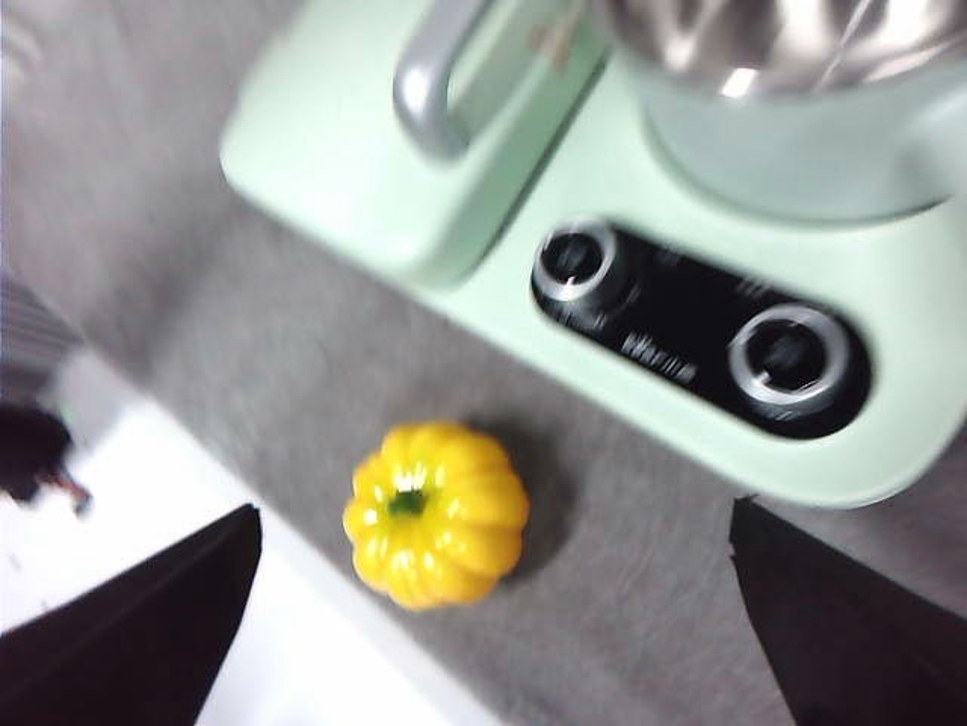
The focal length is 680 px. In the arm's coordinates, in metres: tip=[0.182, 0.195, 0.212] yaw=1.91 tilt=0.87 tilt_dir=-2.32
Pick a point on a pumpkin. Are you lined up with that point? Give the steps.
Pumpkin: at (434, 518)
Where the gripper would land if lowered straight down: (718, 585)
Offset right in the picture ≈ -0.099 m
Offset up in the picture ≈ 0.025 m
Picture right, in the arm's axes = (cos(yaw), sin(yaw)) = (cos(1.91), sin(1.91)) = (-0.333, 0.943)
Picture up, in the arm's axes = (-sin(yaw), cos(yaw)) = (-0.943, -0.333)
Move = offset right · picture right + offset up · picture up = -0.099 · (-0.333, 0.943) + 0.025 · (-0.943, -0.333) = (0.009, -0.102) m
Goal = tip + move = (0.182, 0.195) + (0.009, -0.102) = (0.191, 0.093) m
Distance to move = √(0.009² + (-0.102)²) = 0.102 m
Lined up (within 0.02 m)? 0.102 ≥ 0.02, so no
